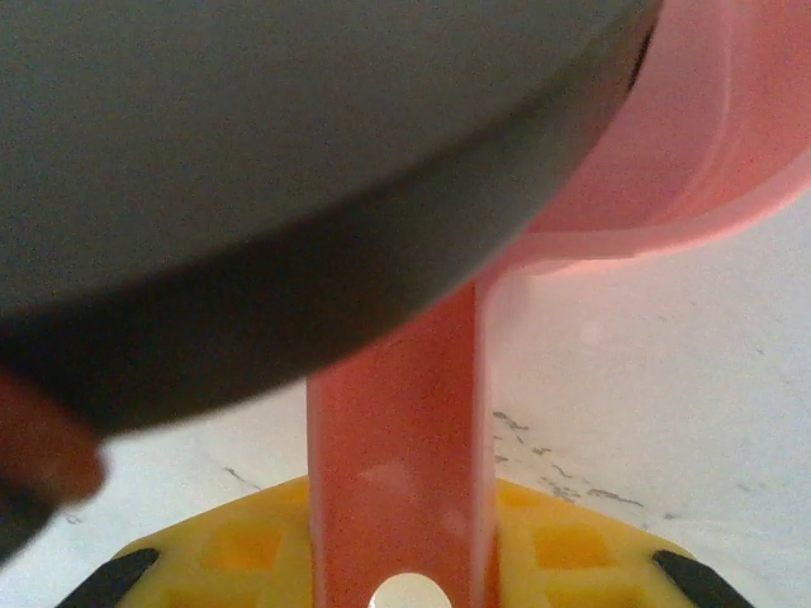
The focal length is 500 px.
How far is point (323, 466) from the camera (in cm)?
6.9
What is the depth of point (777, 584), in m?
0.090
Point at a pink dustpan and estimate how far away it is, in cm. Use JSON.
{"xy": [705, 152], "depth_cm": 9.8}
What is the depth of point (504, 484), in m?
0.085
